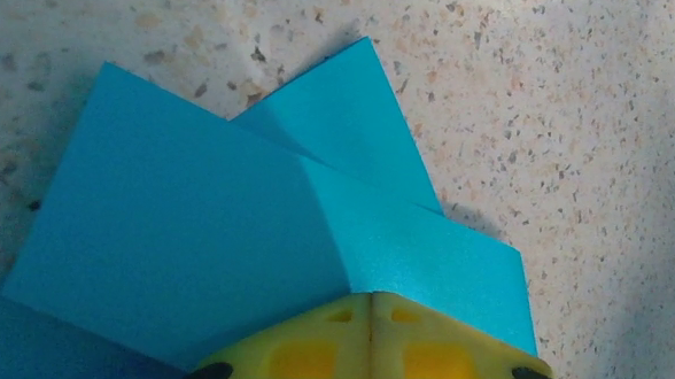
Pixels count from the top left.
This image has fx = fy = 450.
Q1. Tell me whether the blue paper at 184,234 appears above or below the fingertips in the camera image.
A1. above

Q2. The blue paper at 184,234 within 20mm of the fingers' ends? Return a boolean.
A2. false

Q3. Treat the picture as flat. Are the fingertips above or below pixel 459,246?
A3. below

